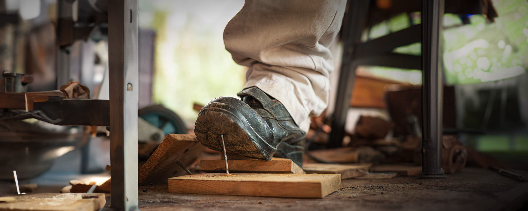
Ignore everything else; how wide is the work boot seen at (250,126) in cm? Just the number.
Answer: 13.1
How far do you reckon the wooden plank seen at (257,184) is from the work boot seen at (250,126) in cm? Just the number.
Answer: 11.5
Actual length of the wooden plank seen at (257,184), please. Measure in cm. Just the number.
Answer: 29.3
